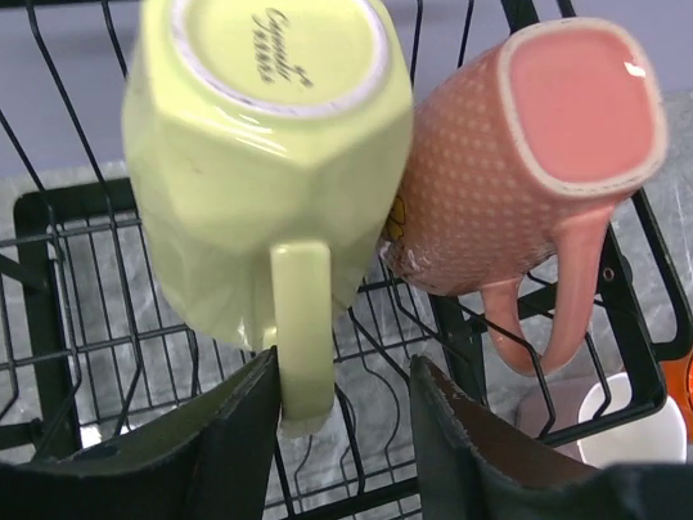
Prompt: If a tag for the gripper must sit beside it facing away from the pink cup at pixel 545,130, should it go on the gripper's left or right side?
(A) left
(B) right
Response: A

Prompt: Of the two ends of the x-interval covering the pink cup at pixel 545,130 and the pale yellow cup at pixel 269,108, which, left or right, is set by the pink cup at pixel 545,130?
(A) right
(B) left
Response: A

